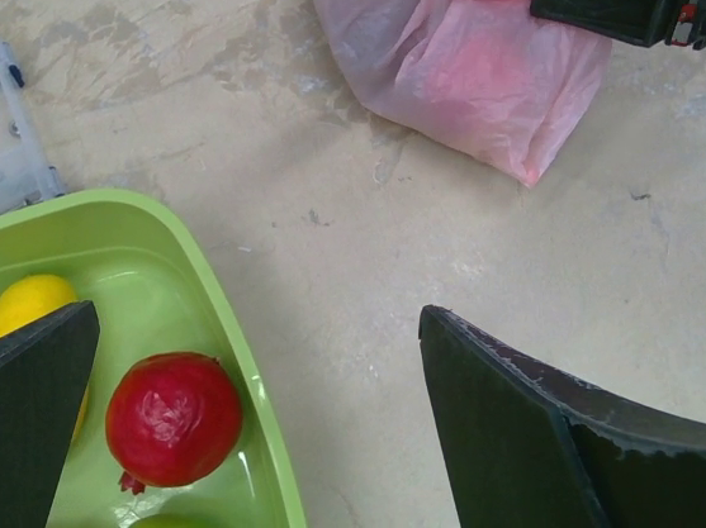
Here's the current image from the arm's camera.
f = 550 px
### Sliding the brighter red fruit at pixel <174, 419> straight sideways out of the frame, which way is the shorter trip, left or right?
left

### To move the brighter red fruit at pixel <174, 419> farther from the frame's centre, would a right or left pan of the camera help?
right

